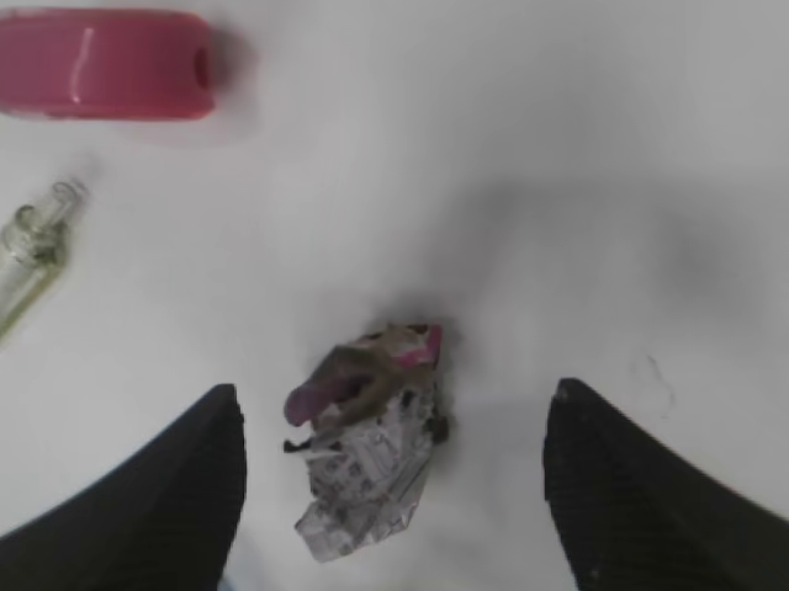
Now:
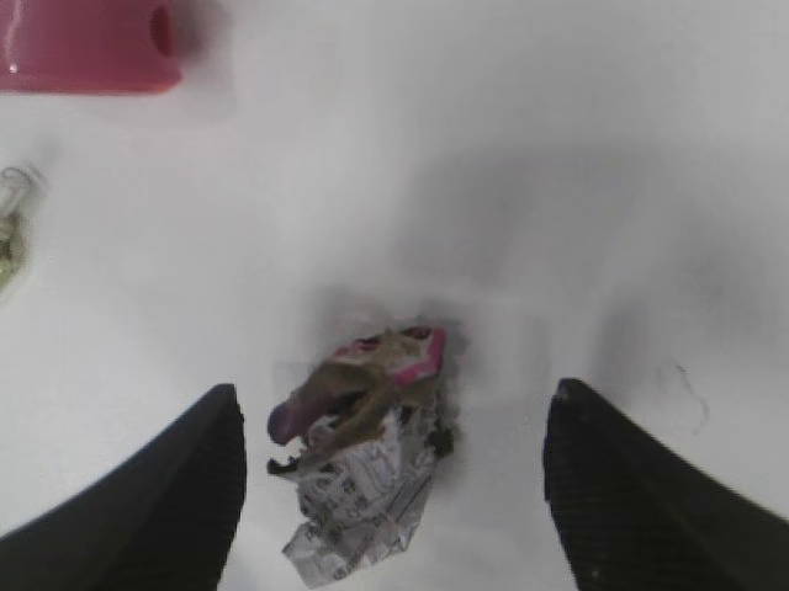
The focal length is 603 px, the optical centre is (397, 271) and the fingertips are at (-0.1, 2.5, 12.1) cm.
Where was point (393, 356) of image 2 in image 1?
[396, 342]
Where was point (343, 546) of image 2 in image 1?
[349, 524]
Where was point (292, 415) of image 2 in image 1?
[307, 395]
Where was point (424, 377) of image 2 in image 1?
[423, 363]
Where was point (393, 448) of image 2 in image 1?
[395, 431]
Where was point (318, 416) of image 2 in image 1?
[328, 405]
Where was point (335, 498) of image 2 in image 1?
[342, 480]
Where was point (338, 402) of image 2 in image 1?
[347, 387]
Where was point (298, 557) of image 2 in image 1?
[309, 533]
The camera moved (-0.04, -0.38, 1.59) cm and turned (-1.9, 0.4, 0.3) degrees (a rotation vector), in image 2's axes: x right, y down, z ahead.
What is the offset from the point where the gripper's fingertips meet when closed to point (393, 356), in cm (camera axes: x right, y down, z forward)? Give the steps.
In image 1: (396, 342)
Lens distortion: small
Corrected for the turn = (396, 342) rotated by (1.9, -0.4, -0.3) degrees = (392, 322)
Disparity in y = 322 - 356 = -34 px
Pixels from centre = 322 - 271 = 51 px
Depth = (focal length · move down - pixels from centre · move ahead) / disparity = (603 · (-0.38) - 51 · 1.59) / (-34) = (-229.14 - 81.09) / (-34) = -310.23 / (-34) = 9.1 cm
Right of the camera = (x - centre x) · depth / focal length = (393 - 397) · 9.1 / 603 = -0.1 cm
Down from the camera = (y - centre y) · depth / focal length = (356 - 271) · 9.1 / 603 = 1.3 cm
From the fingertips = (right, down, depth) - fingertips = (-0.1, 1.3, 9.1) - (-0.1, 2.5, 12.1) = (0.0, -1.2, -3.0) cm
Between the fingers? no
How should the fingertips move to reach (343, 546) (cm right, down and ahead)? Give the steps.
In image 1: (349, 524)
Lens distortion: small
Corrected for the turn = (349, 524) rotated by (1.9, -0.4, -0.3) degrees = (347, 501)
Disparity in y = 501 - 546 = -45 px
Pixels from centre = 501 - 271 = 230 px
Depth = (focal length · move down - pixels from centre · move ahead) / disparity = (603 · (-0.38) - 230 · 1.59) / (-45) = (-229.14 - 365.7) / (-45) = -594.84 / (-45) = 13.2 cm
Right of the camera = (x - centre x) · depth / focal length = (343 - 397) · 13.2 / 603 = -1.2 cm
Down from the camera = (y - centre y) · depth / focal length = (546 - 271) · 13.2 / 603 = 6.0 cm
From the fingertips = (right, down, depth) - fingertips = (-1.2, 6.0, 13.2) - (-0.1, 2.5, 12.1) = (-1.1, 3.5, 1.1) cm
Between the fingers? no
